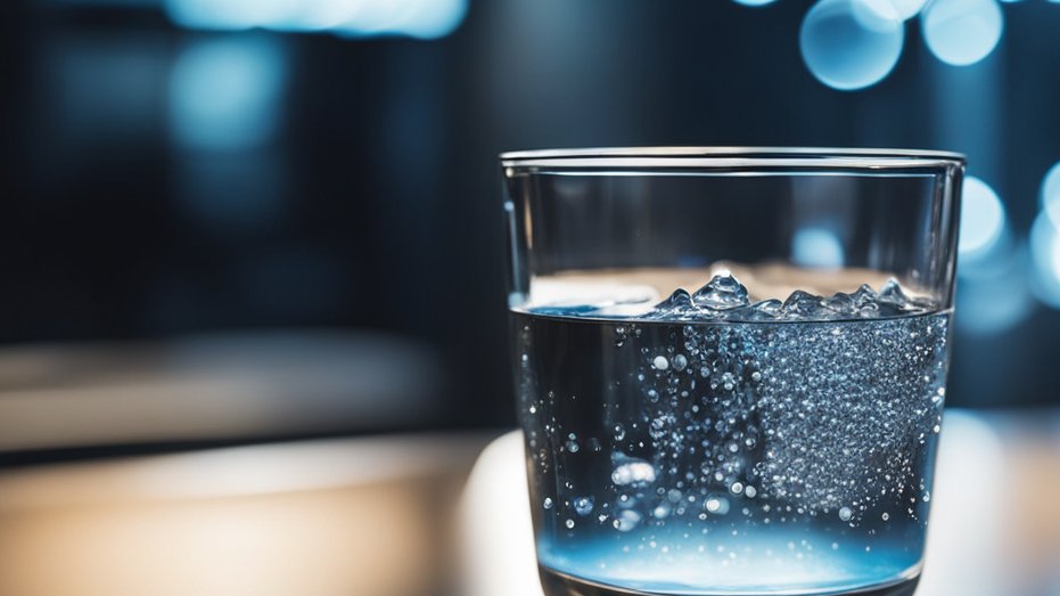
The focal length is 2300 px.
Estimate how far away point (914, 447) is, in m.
0.422
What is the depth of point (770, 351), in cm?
40.1
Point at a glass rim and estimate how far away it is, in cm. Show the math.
Location: (729, 160)
Endpoints: (500, 160), (966, 160)
Apparent span = 966 - 500 = 466 px
Actual span ≈ 8.4 cm
Depth = focal length * actual span / apparent span = 2300 * 8.4 / 466 = 41.5 cm
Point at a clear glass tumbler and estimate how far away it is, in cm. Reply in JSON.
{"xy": [730, 385], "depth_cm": 40.1}
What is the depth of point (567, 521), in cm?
41.9
